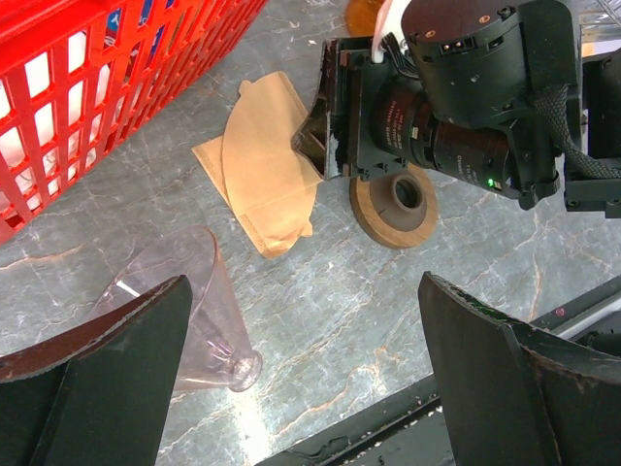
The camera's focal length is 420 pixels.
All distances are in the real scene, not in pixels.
[INFO] est. distance the point at column 308, row 150 to the point at column 591, row 29: 27.5 cm
[INFO] nearer item, the point at column 591, row 29 vs the point at column 548, row 95: the point at column 548, row 95
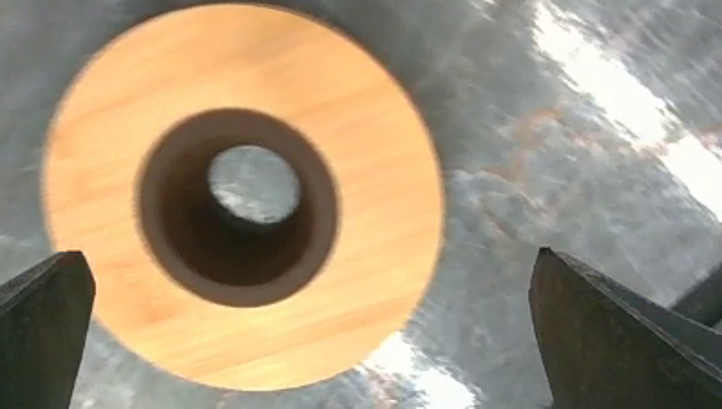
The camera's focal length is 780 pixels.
[INFO] est. distance the point at column 713, row 57 to the point at column 581, row 122: 4.1 cm
[INFO] nearer item, the point at column 368, row 292 vs the point at column 38, row 285: the point at column 38, row 285
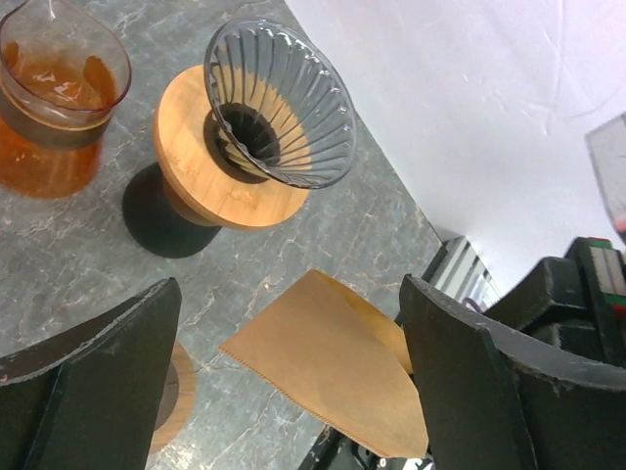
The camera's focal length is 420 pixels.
[INFO] est. distance the point at column 203, row 301 to the point at column 523, row 288: 30.3 cm
[INFO] nearer item, the point at column 223, row 258 vs the point at column 28, row 109: the point at column 28, row 109
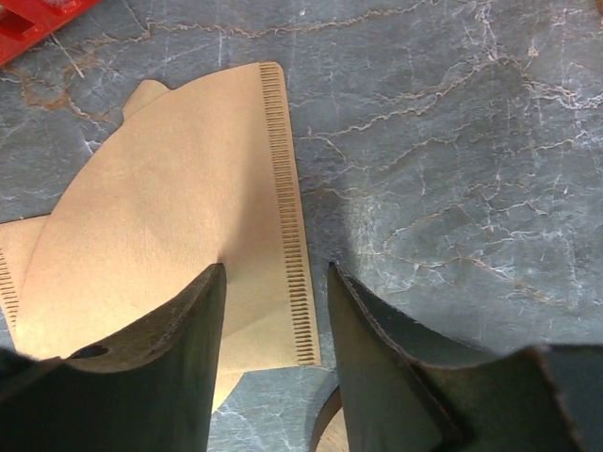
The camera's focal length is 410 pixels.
[INFO] est. distance the point at column 483, row 238 to the point at column 437, row 353: 9.6 cm
[INFO] nearer item, the point at column 182, row 28 vs the point at column 437, row 353: the point at column 437, row 353
